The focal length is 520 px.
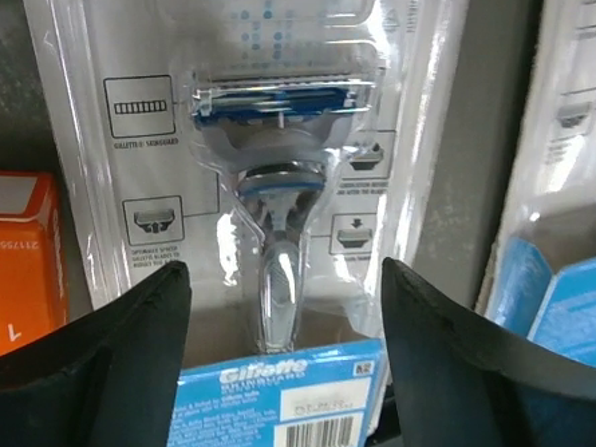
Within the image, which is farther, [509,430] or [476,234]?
[476,234]

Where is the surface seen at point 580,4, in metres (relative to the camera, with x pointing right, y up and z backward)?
(0.075, 0.058, -0.138)

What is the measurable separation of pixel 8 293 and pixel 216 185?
2.34 inches

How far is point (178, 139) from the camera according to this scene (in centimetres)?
13.6

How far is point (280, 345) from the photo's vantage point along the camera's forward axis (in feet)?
0.552

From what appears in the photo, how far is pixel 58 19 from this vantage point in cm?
11.2

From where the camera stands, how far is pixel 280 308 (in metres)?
0.160

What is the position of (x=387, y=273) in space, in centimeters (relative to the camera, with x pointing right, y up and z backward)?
(2.3, -1.3, -13.8)

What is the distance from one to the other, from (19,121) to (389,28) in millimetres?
95

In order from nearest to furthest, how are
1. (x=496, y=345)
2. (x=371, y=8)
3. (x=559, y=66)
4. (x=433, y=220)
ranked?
(x=496, y=345)
(x=371, y=8)
(x=559, y=66)
(x=433, y=220)

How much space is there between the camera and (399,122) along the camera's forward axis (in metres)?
0.147

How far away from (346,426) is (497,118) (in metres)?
0.123

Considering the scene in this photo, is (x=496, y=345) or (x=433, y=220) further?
(x=433, y=220)

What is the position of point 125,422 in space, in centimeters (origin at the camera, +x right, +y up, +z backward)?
(-3.0, -3.4, -9.0)

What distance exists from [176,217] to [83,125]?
0.121 ft

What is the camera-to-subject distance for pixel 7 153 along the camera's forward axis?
129mm

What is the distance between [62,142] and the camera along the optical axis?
5.06 inches

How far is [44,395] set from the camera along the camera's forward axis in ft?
0.200

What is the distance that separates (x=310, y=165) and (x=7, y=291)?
8.1cm

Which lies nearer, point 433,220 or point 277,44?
point 277,44

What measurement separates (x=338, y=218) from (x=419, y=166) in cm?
2.9

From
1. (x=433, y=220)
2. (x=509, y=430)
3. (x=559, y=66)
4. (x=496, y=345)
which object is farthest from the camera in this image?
(x=433, y=220)

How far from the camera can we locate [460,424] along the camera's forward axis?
0.268 feet
